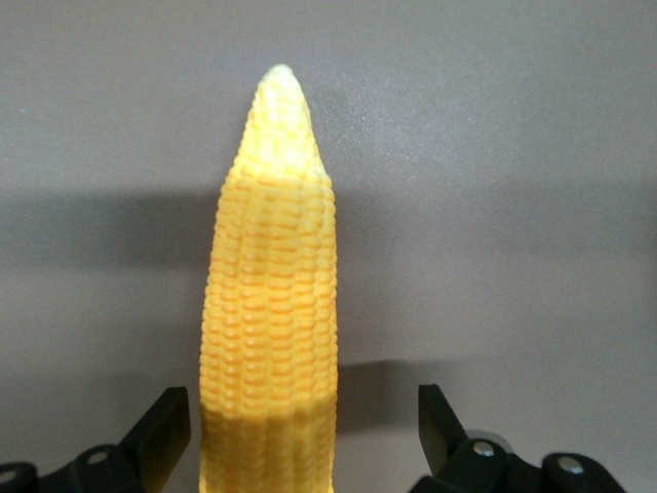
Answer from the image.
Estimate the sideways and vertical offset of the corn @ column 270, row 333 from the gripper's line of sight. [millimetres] left 8 millimeters and up 38 millimeters
